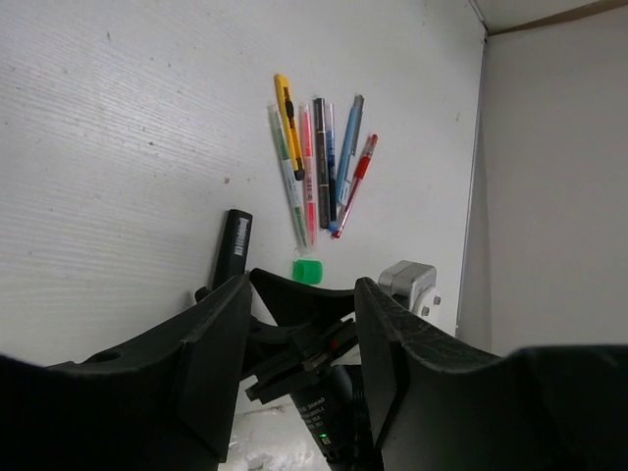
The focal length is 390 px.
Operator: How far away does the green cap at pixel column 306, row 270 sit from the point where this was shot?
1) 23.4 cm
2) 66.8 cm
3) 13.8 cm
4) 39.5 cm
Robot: 4
